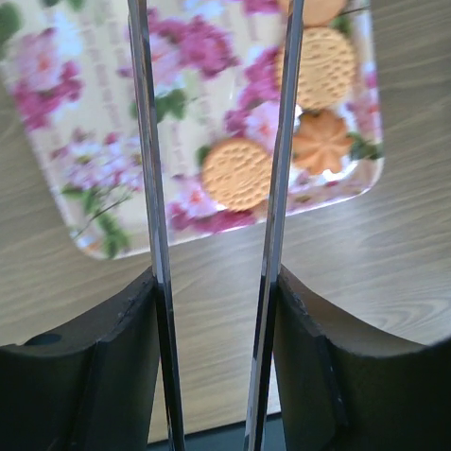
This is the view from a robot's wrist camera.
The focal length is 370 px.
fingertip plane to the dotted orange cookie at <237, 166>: 4.0 in
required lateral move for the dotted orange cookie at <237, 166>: Right
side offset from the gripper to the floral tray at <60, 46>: Left by 3.7 in
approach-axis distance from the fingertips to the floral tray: 5.7 in
